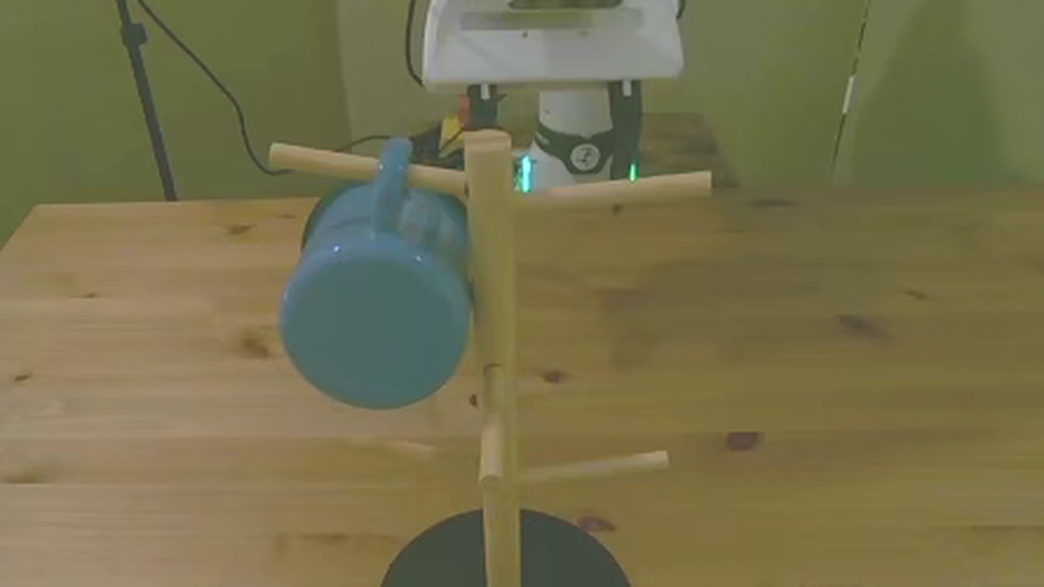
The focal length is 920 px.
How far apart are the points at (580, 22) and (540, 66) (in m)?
0.047
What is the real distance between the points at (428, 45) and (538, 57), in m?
0.083
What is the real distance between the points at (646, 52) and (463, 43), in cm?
13.8
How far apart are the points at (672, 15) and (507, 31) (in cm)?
12.7
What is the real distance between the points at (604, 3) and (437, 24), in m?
0.129
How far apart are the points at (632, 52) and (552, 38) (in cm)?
6.1
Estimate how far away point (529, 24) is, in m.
0.691
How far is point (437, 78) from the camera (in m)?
0.693
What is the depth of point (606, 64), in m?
0.692
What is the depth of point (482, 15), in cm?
69.1
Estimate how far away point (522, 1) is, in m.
0.693
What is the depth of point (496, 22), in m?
0.689
